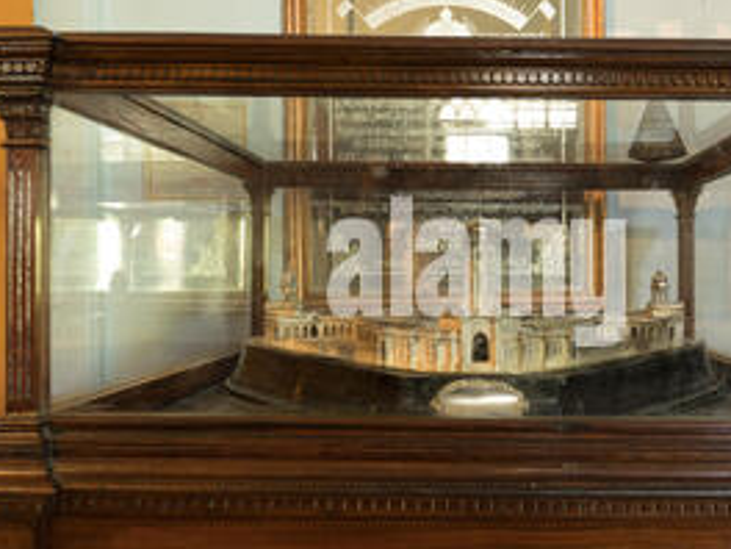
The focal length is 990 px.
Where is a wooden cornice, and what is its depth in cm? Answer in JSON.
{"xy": [458, 62], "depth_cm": 135.1}
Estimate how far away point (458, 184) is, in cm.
146.9
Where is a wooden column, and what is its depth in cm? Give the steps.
Pixel: (26, 198)
Edge pixels: (15, 29), (31, 411)
Apparent span = sqrt((31 - 15)^2 + (411 - 29)^2) = 382 px
Real span ≈ 51.1 cm
Distance = focal length * real span / apparent span = 990 * 51.1 / 382 = 132.4 cm
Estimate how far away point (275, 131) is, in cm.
146.7
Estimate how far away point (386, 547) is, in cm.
135.2
